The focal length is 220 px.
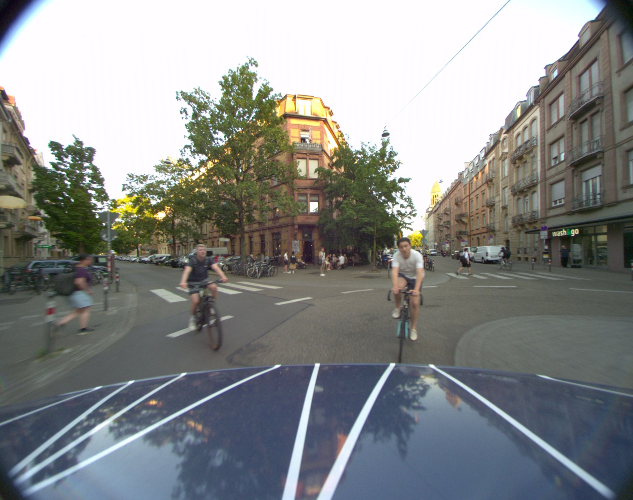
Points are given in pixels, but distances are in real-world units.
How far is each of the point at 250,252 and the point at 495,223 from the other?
33956mm

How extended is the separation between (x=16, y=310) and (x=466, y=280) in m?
18.8

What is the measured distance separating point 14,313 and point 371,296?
1111 cm

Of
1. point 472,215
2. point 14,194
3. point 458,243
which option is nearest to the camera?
point 14,194

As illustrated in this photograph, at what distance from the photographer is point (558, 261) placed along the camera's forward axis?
733 inches

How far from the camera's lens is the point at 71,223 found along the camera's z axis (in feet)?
65.0

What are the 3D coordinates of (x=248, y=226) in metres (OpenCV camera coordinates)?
(-9.09, -3.42, 29.15)

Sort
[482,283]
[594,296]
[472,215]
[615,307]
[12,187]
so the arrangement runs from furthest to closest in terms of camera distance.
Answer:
[472,215]
[12,187]
[482,283]
[594,296]
[615,307]

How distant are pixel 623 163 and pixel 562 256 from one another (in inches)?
266

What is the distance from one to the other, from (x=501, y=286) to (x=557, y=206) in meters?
16.0

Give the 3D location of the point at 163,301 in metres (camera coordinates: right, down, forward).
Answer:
(-5.64, 1.80, 8.15)

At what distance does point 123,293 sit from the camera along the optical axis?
32.9ft

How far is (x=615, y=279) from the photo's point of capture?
440 inches

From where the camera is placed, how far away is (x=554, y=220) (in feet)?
62.8

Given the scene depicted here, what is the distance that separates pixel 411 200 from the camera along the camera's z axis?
49.4 ft

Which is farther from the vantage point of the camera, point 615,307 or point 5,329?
point 615,307

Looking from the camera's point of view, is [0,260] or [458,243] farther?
[458,243]

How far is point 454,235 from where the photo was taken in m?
54.4

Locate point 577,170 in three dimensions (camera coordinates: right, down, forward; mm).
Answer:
(19362, -6111, 16583)

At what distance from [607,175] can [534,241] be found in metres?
9.78

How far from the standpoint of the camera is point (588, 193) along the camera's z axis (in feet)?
53.3

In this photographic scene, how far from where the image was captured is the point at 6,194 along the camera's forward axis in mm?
20149
